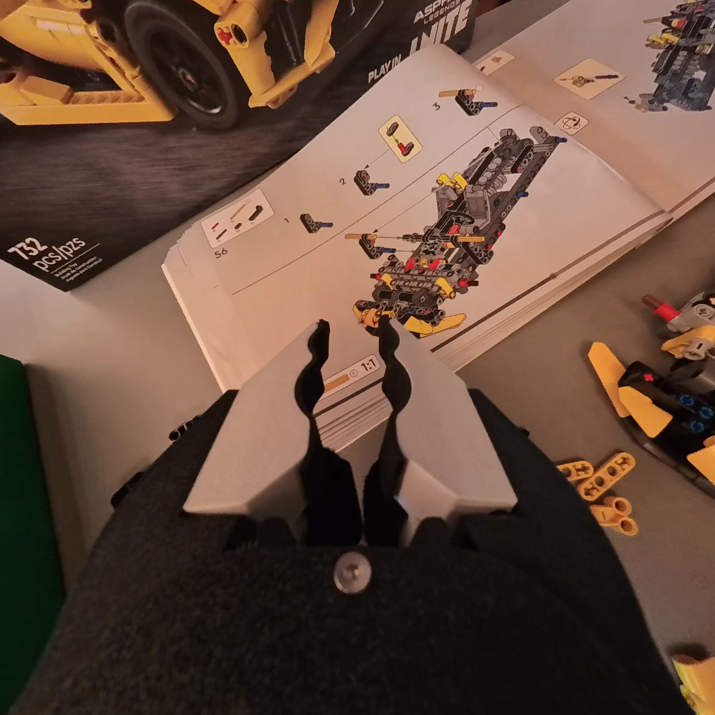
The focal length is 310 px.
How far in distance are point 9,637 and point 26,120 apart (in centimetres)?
24.9

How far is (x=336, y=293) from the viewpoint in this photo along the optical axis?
201mm

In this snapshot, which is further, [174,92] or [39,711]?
[174,92]

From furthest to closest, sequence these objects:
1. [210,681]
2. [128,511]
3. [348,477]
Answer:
[348,477], [128,511], [210,681]

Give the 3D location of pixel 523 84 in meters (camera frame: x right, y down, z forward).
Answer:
(0.124, -0.203, 0.230)

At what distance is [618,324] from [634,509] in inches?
3.75

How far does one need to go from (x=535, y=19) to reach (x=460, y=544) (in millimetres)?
394

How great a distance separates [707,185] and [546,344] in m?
0.14

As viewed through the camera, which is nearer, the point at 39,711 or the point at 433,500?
the point at 39,711

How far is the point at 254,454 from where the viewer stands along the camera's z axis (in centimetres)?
7.4

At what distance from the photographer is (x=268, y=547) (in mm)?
53

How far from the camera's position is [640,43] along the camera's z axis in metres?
0.23

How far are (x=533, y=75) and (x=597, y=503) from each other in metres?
0.29

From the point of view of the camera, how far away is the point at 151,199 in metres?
0.22

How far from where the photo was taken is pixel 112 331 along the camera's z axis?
22.0 cm

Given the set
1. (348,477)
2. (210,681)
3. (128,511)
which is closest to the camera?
(210,681)

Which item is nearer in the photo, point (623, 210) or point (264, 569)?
point (264, 569)

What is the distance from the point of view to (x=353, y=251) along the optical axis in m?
0.21

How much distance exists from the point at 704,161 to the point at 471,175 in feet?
0.46

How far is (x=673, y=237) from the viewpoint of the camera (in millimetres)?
181

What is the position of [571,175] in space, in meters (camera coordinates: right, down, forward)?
(0.127, -0.108, 0.182)

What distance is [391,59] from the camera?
0.23 metres

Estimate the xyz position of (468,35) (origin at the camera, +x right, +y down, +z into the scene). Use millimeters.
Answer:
(88, -258, 247)
